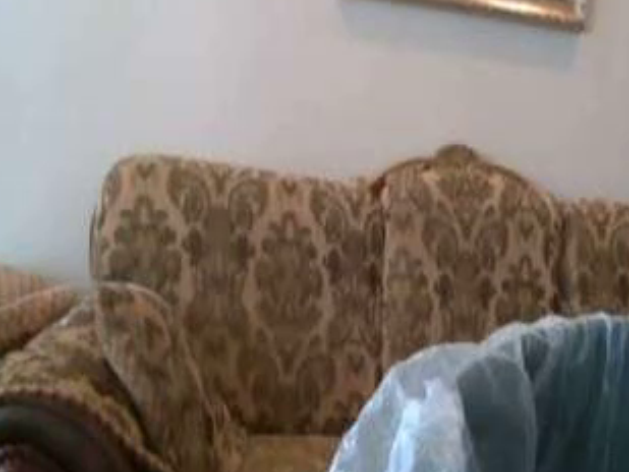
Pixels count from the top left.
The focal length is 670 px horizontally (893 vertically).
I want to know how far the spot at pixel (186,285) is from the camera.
approximately 67.2 inches
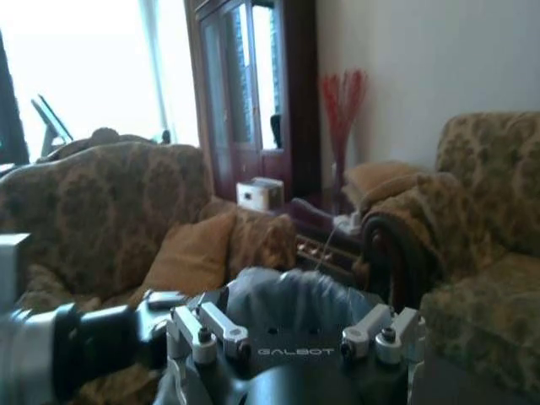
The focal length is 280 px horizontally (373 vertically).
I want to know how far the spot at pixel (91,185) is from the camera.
approximately 52.3 inches
